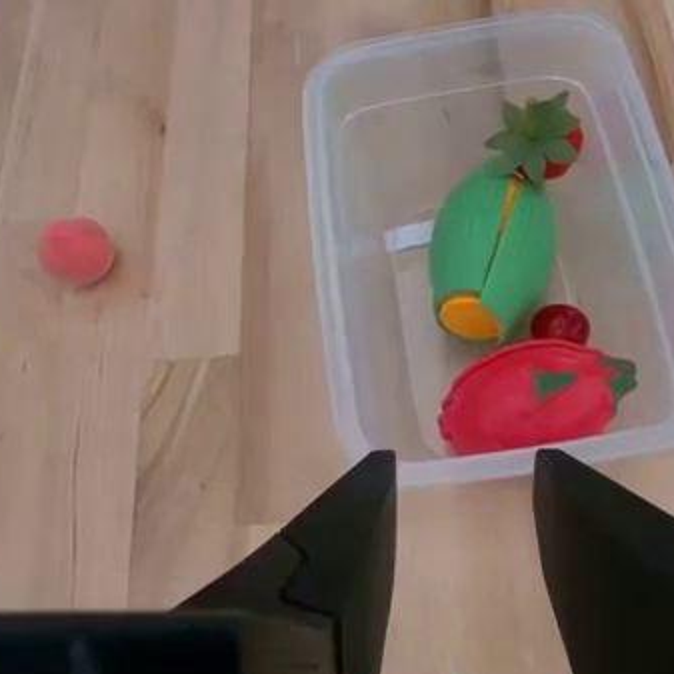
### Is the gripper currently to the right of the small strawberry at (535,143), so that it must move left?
No

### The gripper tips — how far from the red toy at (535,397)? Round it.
5in

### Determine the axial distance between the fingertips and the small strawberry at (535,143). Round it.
7in

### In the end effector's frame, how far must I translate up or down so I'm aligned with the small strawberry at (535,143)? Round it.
Up 2in

